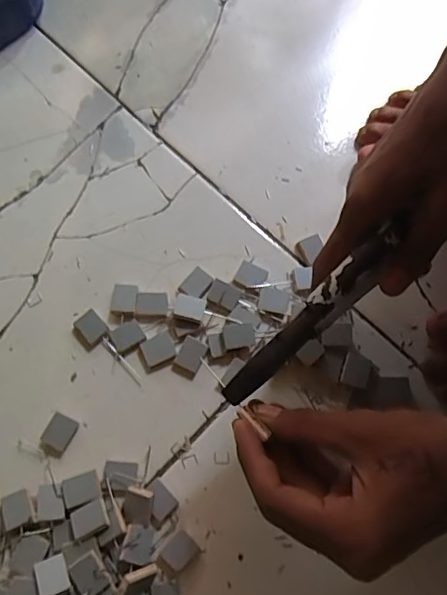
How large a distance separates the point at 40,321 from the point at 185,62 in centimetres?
27.1

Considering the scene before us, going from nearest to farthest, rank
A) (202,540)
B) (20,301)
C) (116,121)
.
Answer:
(202,540) < (20,301) < (116,121)

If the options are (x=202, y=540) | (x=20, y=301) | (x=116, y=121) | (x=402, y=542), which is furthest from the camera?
(x=116, y=121)

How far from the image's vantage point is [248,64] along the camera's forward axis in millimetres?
480

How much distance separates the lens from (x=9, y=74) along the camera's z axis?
0.456 meters

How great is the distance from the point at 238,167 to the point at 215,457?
0.246 metres

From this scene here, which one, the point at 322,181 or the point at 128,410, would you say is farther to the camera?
the point at 322,181

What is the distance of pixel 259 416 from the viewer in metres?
0.287

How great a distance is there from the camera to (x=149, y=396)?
388 millimetres

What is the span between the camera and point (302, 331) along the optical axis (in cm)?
30.0

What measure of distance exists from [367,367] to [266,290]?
0.100m

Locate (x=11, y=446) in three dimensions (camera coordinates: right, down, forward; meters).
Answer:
(-0.158, 0.112, 0.375)

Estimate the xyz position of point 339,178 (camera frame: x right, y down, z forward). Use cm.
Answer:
(10.3, -10.5, 44.0)

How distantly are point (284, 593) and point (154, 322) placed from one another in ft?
0.719

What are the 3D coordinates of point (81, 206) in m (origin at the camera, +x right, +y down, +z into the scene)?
(-0.120, -0.078, 0.427)

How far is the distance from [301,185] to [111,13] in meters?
0.250

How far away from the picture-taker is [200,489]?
0.372 metres

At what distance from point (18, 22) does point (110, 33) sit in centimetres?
8.5

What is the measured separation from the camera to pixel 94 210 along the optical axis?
0.428 metres

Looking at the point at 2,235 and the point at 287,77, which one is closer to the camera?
the point at 2,235

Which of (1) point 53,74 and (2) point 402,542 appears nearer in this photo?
(2) point 402,542

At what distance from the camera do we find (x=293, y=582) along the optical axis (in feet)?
1.171

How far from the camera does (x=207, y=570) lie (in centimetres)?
35.7
